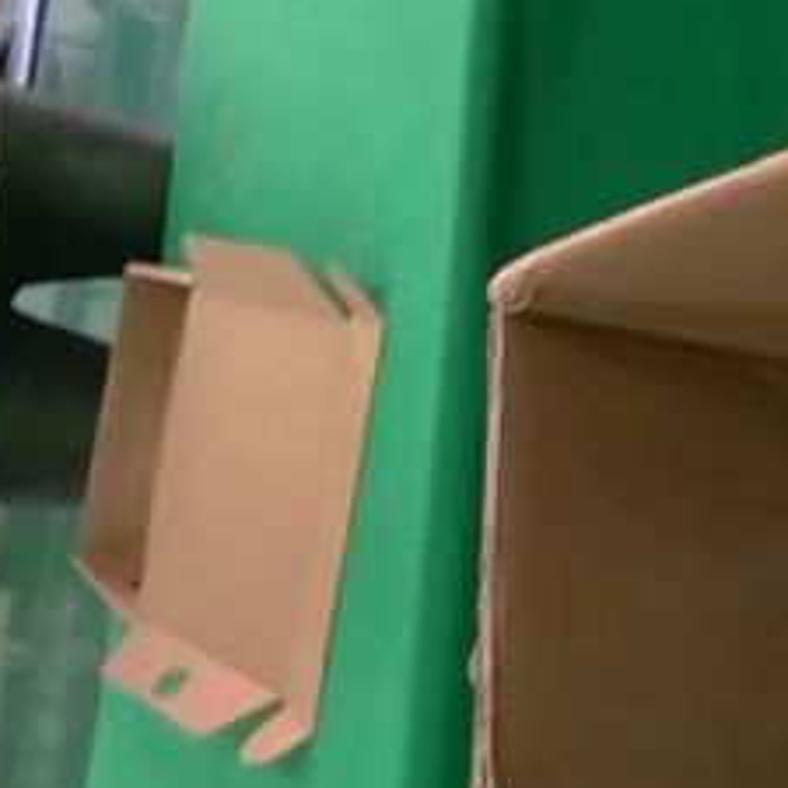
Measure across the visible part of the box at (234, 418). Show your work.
Physical size ≈ 29.7 cm
Endpoints: (182, 725), (263, 249)
Size in pixels = √((263 - 182)² + (725 - 249)²) = 483 px
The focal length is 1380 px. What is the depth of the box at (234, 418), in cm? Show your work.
Distance from the camera = focal length × physical size / size in pixels = 1380 × 29.7 / 483 = 84.9 cm
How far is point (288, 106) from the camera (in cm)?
97.9
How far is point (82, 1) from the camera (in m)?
5.927
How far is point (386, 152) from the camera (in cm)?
81.1
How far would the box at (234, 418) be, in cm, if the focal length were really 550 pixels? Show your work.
Distance from the camera = focal length × physical size / size in pixels = 550 × 29.7 / 483 = 33.8 cm
